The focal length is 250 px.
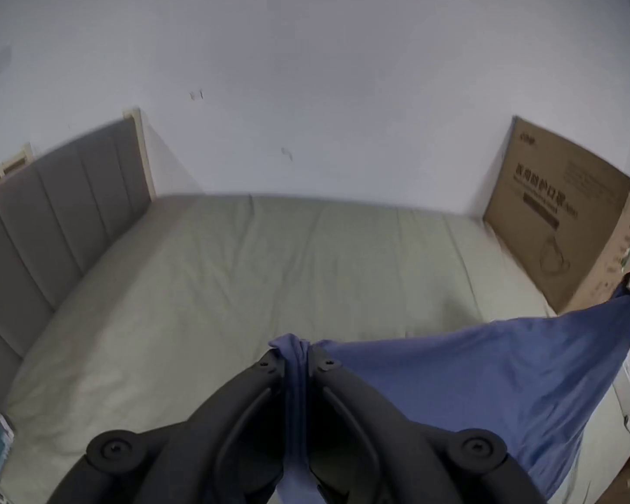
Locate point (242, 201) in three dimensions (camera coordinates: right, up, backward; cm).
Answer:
(-26.6, 18.8, -88.2)

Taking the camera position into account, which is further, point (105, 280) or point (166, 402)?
point (105, 280)

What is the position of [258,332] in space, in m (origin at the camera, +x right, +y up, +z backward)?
(-0.109, -0.158, -0.461)

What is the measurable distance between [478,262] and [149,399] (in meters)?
0.947

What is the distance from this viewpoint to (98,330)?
0.388 m

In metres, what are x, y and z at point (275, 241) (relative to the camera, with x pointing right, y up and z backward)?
(-0.114, 0.029, -0.701)

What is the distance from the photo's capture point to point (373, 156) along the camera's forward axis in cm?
86.3

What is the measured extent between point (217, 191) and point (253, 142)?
252mm

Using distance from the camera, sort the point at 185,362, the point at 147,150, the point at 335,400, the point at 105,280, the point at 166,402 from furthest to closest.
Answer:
the point at 147,150
the point at 105,280
the point at 185,362
the point at 166,402
the point at 335,400

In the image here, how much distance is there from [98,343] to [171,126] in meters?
0.781

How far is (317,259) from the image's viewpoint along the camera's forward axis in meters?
0.655

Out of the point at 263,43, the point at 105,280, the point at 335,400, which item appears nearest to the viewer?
the point at 335,400

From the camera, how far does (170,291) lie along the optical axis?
51.3 cm

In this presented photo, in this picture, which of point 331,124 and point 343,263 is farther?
point 331,124

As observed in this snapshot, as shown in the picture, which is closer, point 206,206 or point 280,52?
point 280,52

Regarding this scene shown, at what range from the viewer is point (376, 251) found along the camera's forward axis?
2.314 feet

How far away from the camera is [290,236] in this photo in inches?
28.67

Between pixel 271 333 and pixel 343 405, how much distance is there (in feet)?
1.380

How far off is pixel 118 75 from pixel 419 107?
114.8 cm

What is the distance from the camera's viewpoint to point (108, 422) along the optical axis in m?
0.252

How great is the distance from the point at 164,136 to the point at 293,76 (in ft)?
1.743

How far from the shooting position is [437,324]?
51.2cm

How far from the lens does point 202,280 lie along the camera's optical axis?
0.552 meters
